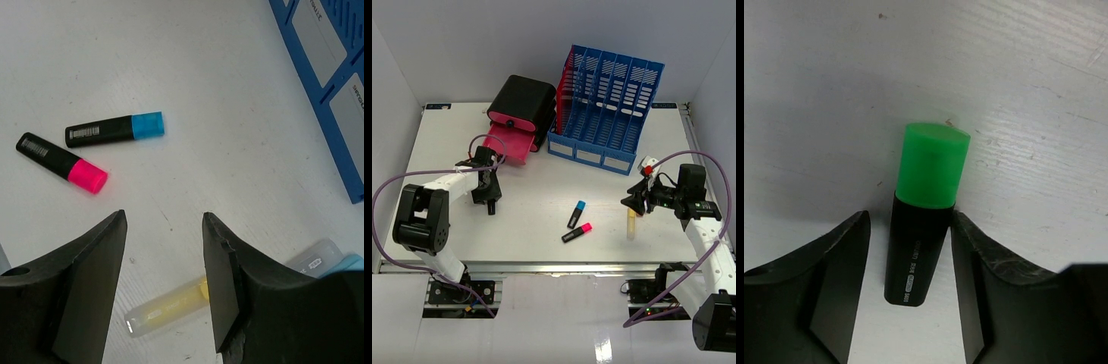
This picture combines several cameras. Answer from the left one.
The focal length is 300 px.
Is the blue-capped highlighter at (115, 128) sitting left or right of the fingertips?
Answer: Left
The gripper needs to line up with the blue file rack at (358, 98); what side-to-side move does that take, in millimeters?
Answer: Right: 158 millimeters
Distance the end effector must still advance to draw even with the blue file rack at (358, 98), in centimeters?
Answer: About 13.2 centimeters
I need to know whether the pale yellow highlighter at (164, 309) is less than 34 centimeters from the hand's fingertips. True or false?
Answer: True
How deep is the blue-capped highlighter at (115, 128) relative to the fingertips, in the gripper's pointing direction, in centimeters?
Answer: About 16.0 centimeters
